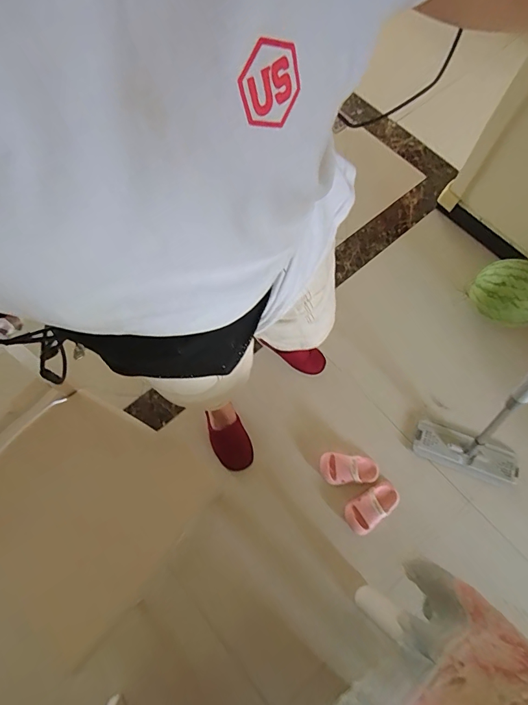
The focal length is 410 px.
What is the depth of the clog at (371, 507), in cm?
120.6
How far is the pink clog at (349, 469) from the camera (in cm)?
124.6
